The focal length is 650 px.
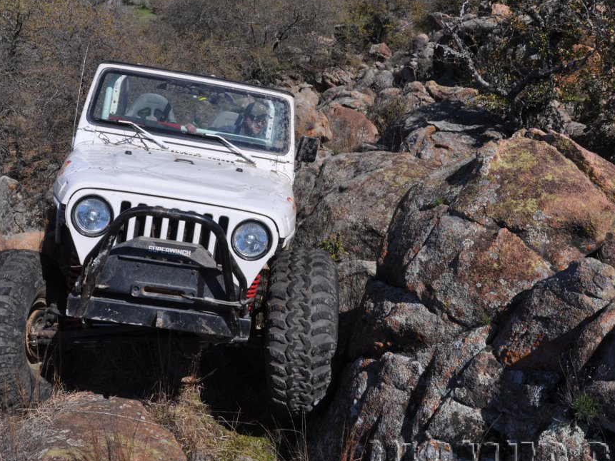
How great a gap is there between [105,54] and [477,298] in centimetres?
910

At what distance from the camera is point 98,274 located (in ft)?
10.8

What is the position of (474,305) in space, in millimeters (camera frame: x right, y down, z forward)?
(952, 425, 3731)

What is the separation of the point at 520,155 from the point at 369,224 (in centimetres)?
167

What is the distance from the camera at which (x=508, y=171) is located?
14.2ft

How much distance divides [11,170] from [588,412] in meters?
9.21

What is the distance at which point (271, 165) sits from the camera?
4.85m

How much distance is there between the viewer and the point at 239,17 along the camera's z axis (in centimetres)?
1856

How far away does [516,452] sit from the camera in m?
3.03

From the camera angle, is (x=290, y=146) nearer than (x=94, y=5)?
Yes

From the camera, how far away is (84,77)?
1056cm

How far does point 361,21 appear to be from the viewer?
2133 cm

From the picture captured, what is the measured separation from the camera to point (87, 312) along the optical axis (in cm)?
338

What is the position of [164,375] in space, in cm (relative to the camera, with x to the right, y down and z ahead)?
(-99, 101, 449)

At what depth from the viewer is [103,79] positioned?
194 inches

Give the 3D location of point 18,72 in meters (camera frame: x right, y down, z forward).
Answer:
(-4.66, -2.55, 10.33)

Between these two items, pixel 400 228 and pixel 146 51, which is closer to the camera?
pixel 400 228

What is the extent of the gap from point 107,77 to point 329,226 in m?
2.31

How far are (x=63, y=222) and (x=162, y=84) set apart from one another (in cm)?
172

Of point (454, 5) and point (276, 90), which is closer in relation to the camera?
point (276, 90)

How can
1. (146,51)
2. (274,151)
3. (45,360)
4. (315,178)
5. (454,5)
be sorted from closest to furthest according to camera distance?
1. (45,360)
2. (274,151)
3. (315,178)
4. (146,51)
5. (454,5)

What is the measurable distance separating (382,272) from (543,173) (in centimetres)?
123

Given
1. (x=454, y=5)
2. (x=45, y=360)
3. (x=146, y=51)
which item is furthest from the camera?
(x=454, y=5)
